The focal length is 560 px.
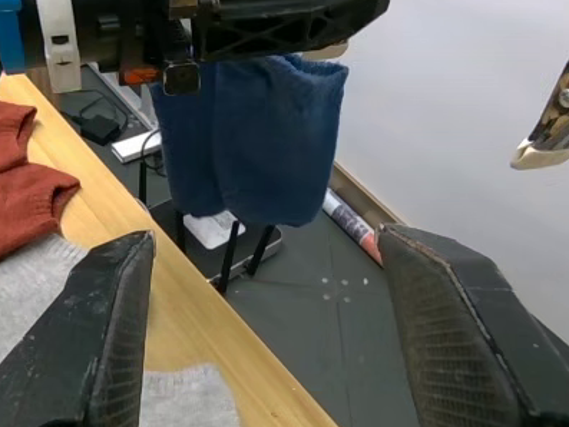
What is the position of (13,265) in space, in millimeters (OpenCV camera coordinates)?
(-178, 35, 350)

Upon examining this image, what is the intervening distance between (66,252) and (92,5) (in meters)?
0.227

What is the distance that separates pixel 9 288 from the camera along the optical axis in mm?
337

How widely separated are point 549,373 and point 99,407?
5.0 centimetres

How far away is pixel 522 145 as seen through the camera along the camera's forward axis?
0.644ft

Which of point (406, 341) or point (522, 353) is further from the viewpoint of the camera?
point (406, 341)

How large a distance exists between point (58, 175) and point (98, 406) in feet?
1.257

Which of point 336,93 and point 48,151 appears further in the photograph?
point 48,151

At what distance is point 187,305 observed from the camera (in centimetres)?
36.0

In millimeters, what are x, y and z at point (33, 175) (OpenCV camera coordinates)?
(-192, -29, 407)

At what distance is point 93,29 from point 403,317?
143 millimetres

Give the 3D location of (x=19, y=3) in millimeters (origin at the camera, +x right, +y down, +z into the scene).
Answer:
(-85, -67, 167)

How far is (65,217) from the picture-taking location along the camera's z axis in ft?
1.293

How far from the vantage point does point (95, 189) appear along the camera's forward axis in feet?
1.365

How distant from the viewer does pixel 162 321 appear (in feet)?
1.146

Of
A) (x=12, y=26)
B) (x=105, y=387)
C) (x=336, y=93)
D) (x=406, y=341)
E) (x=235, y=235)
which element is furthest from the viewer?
(x=235, y=235)

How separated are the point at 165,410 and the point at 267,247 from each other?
840mm

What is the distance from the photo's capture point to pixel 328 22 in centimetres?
20.4

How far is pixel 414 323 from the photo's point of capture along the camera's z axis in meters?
0.091

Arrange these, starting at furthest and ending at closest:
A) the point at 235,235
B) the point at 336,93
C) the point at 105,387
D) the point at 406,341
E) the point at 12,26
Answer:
the point at 235,235 → the point at 336,93 → the point at 12,26 → the point at 406,341 → the point at 105,387

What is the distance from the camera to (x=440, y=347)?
8.1 centimetres

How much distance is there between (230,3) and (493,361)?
15.4cm

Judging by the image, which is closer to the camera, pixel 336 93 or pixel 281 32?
pixel 281 32
